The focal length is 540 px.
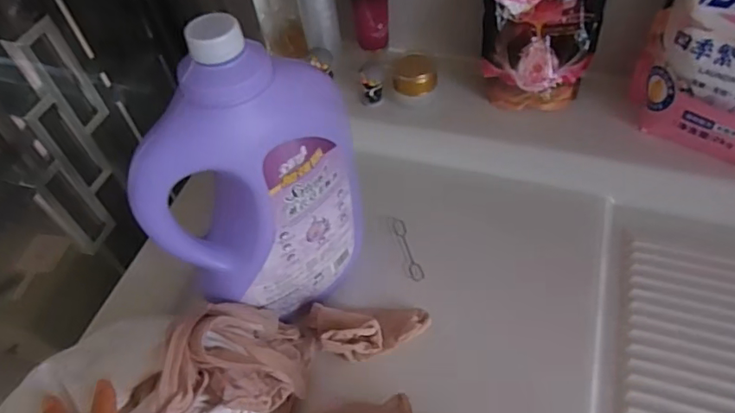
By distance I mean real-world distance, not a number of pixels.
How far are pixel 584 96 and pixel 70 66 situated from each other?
0.527m

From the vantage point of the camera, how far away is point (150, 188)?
365 mm

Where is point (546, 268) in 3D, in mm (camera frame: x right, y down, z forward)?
(178, 61, 539)

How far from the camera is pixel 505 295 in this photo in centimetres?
52.9

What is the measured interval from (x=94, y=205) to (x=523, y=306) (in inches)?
16.96

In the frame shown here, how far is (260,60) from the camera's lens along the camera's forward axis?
1.153ft

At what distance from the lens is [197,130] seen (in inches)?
13.95

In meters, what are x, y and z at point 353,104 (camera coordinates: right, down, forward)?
(-0.017, -0.124, 0.654)

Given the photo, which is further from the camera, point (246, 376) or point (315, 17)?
point (315, 17)

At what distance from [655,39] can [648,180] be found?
0.146 meters

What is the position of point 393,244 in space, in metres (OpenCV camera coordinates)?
(0.027, 0.040, 0.566)

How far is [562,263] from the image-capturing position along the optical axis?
21.23 inches

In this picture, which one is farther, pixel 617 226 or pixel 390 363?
pixel 617 226

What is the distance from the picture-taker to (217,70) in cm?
34.0

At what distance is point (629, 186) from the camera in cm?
58.8

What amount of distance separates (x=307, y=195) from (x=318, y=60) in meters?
0.294

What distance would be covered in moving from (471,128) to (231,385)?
414 millimetres

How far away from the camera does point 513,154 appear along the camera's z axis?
636 mm

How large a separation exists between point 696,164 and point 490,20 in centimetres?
26.4

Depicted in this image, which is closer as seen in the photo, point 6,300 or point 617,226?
point 617,226

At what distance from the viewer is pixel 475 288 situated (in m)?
0.537

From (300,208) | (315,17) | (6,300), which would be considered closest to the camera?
(300,208)

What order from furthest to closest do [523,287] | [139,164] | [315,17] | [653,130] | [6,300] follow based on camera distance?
[6,300] → [315,17] → [653,130] → [523,287] → [139,164]
